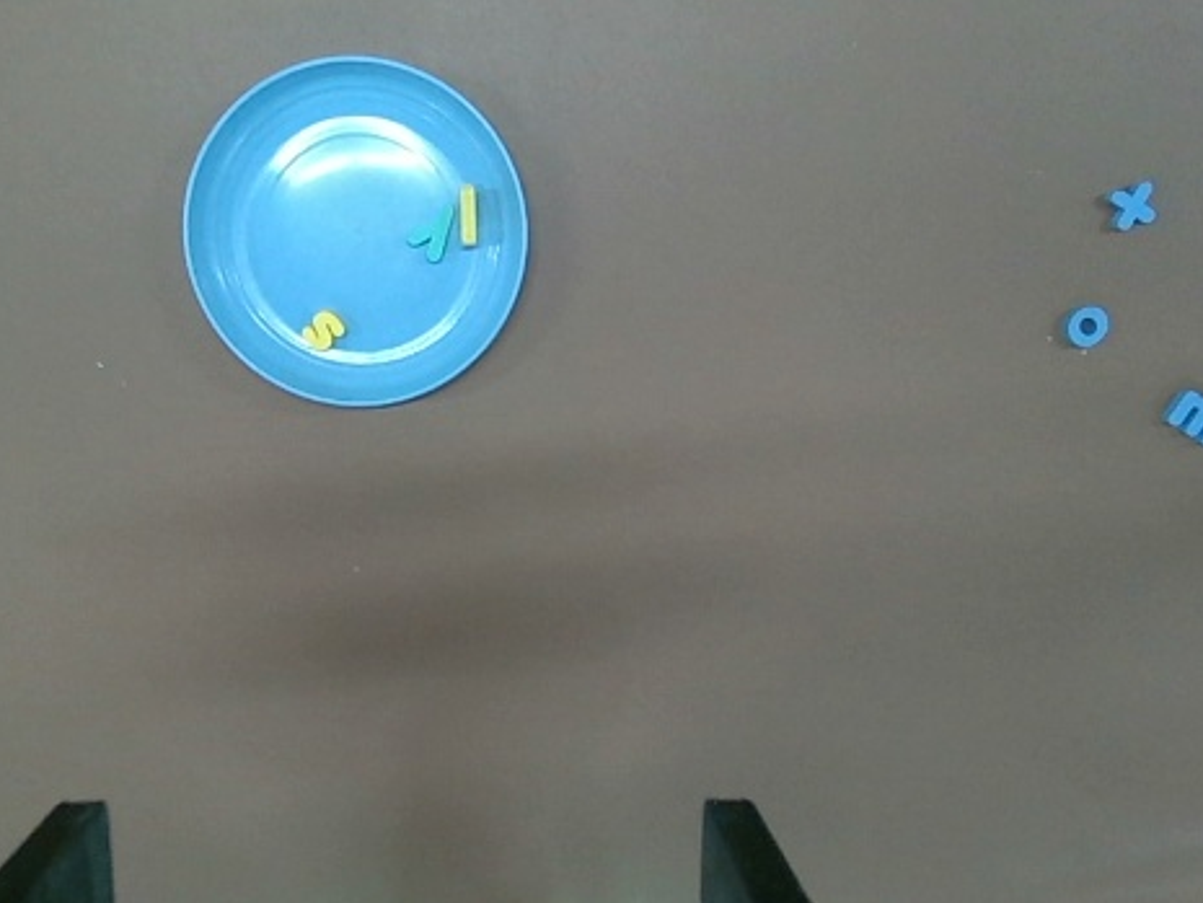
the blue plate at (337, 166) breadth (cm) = 20
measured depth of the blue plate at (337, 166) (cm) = 58
